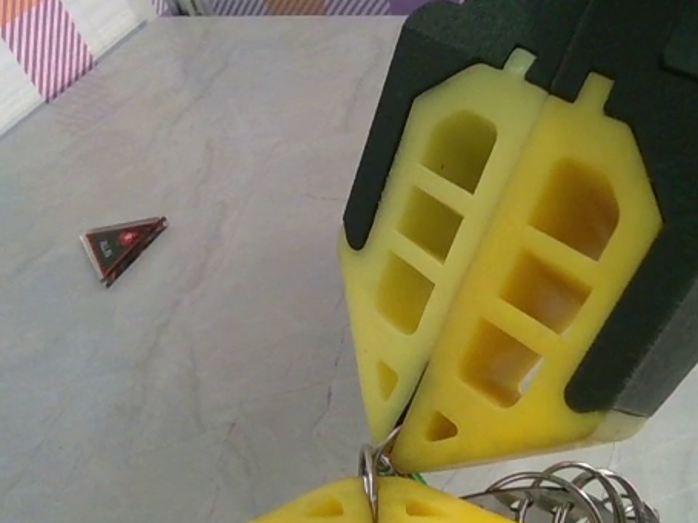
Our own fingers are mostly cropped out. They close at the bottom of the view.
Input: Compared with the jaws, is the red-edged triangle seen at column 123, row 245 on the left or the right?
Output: Left.
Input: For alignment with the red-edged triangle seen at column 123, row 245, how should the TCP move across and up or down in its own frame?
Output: Left: 181 millimetres, down: 95 millimetres.
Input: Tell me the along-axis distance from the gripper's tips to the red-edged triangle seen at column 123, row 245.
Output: Around 339 millimetres.
